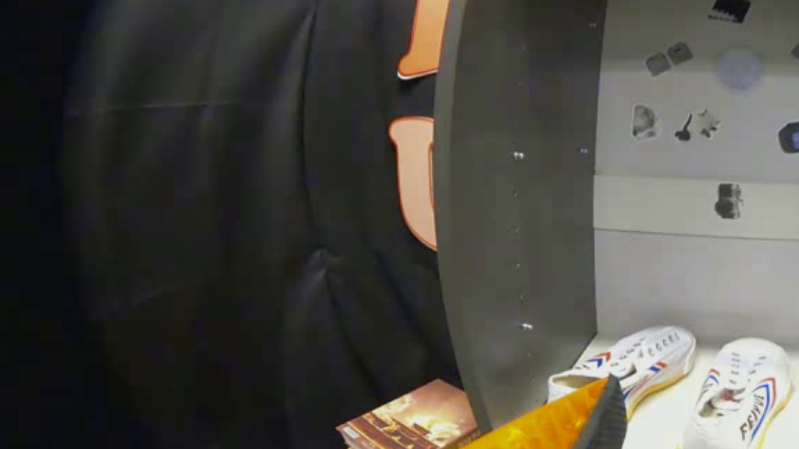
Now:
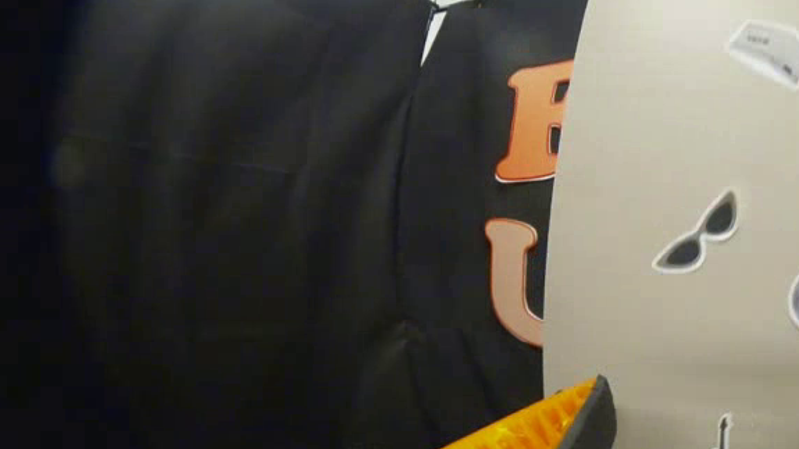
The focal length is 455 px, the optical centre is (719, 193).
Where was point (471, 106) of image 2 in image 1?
[374, 12]
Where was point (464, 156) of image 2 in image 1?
[368, 62]
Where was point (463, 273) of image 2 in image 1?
[372, 186]
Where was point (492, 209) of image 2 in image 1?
[395, 110]
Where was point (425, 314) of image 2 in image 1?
[339, 238]
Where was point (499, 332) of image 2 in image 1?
[409, 242]
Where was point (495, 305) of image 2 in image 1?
[404, 212]
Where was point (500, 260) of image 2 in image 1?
[406, 163]
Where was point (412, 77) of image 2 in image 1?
out of view
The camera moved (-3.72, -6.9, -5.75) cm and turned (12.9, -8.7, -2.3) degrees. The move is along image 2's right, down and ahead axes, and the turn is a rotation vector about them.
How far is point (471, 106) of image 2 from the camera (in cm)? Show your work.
In image 1: (374, 12)
Lens distortion: too large to triangulate
Depth by eye ~ 95.8 cm
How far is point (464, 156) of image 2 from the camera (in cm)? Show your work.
In image 1: (368, 62)
Lens distortion: too large to triangulate
Depth by eye ~ 93.5 cm
